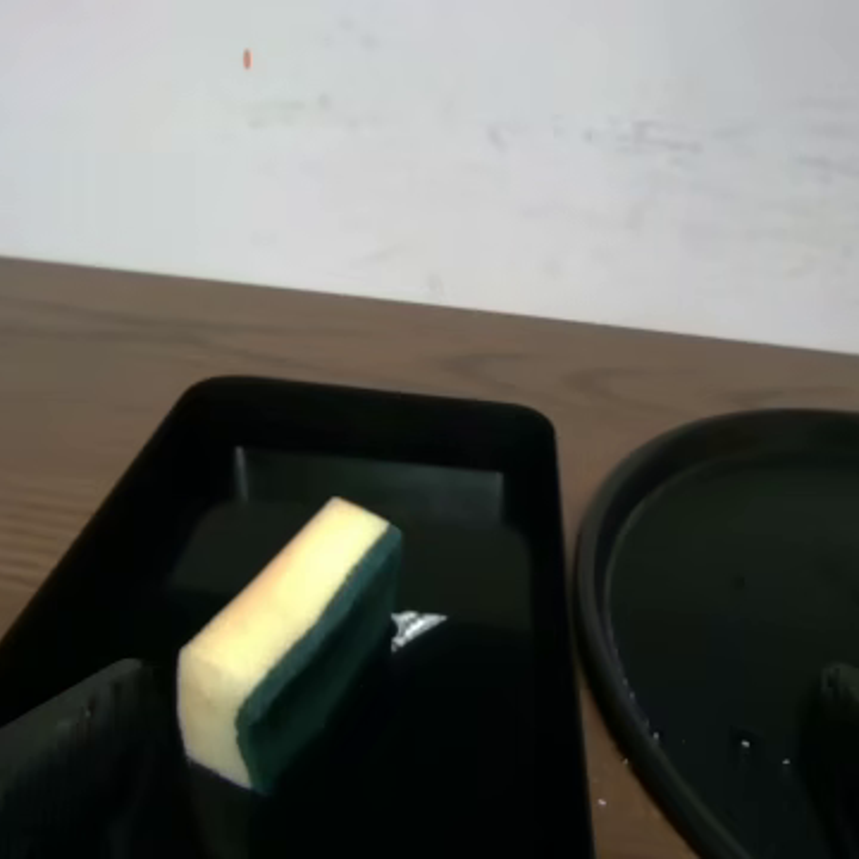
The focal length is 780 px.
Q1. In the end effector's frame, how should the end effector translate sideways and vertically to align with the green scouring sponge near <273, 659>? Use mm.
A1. Left by 64 mm; down by 96 mm

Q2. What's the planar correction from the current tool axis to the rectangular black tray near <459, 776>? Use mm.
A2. Left by 8 mm; down by 154 mm

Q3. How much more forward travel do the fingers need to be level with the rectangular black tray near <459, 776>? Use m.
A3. About 0.117 m

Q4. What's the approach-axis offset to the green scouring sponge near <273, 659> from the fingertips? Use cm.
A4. About 11.2 cm

